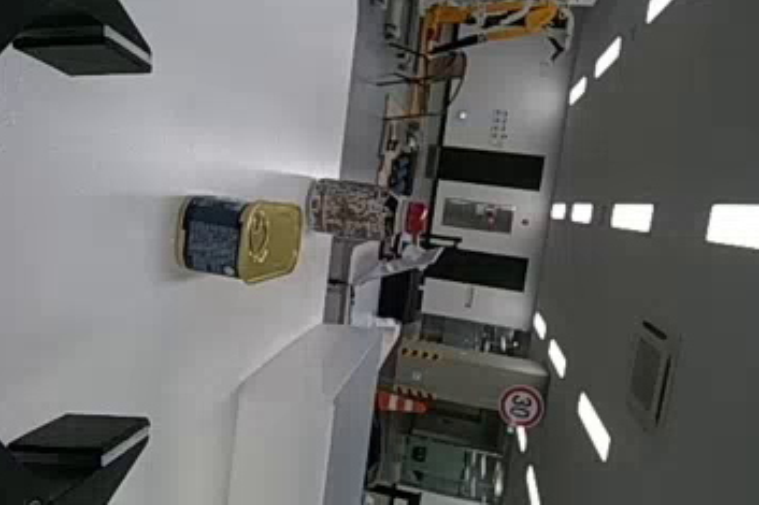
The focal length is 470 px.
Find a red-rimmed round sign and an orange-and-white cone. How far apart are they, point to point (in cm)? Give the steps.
Red-rimmed round sign: pixel (519, 400), depth ≈ 474.3 cm
Orange-and-white cone: pixel (403, 402), depth ≈ 465.7 cm
Gap across the image ≈ 119.2 cm
Depth gap = 474.3 - 465.7 = 8.6 cm
Straight-line distance = √(gap across the image² + depth gap²) = √(119.2² + 8.6²) = 119.5 cm
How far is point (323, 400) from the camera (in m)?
0.417
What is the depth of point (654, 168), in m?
4.474
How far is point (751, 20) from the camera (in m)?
3.274
